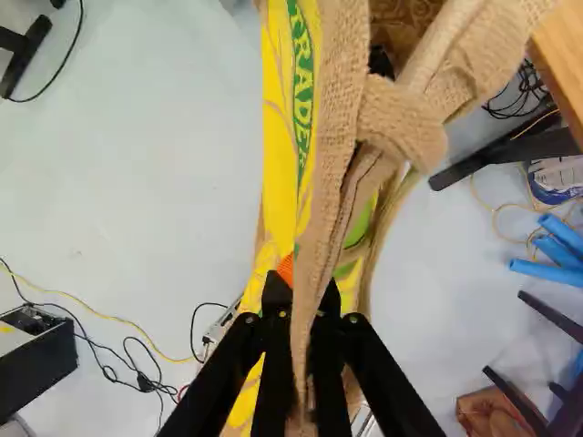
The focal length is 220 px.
The z-distance from the camera to point (436, 323) is 110 cm.
Comparing how far point (52, 259) and point (482, 304) are from the camera, the nearer is point (482, 304).
The estimated depth of point (488, 346) from the camera is 108 cm.
Point (221, 157) sits 111 cm from the camera.
The distance from the camera to point (147, 183) is 121 cm.
Measured from the camera, point (85, 365) is 156 cm away.
In the real scene, point (488, 346) and point (147, 183) are separated by 200 cm, point to point.
